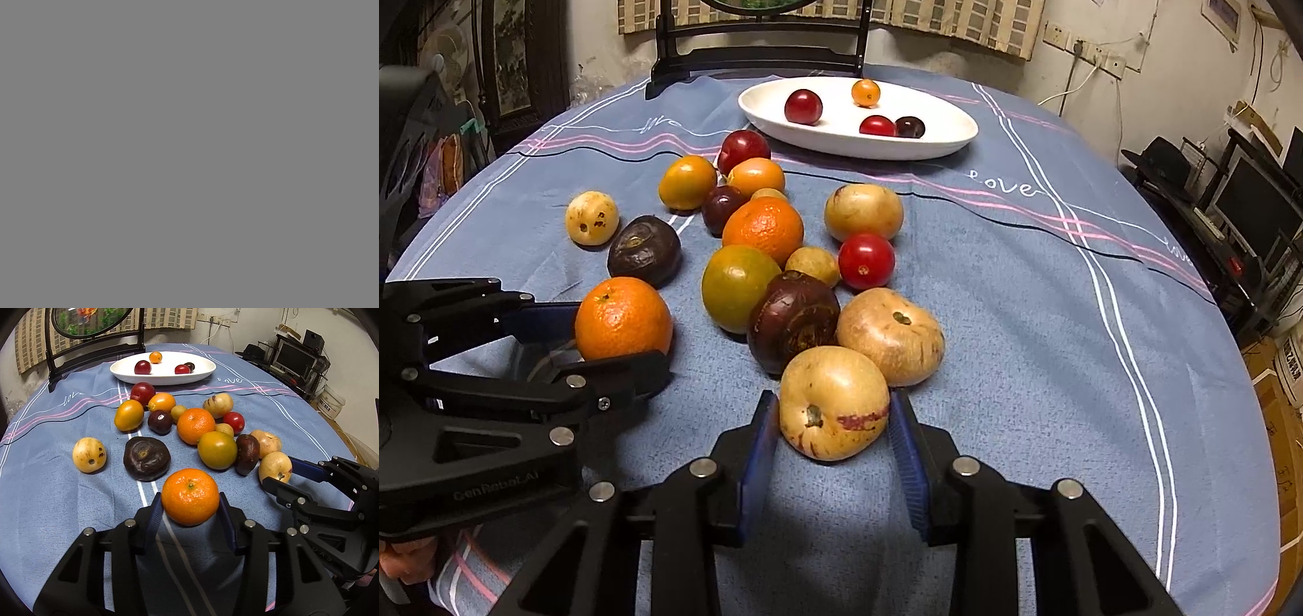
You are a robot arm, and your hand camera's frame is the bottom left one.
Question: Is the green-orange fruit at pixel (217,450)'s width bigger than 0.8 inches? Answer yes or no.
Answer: yes

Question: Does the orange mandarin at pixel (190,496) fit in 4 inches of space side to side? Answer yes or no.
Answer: yes

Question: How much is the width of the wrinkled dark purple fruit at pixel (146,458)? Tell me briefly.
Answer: 1.8 inches or so.

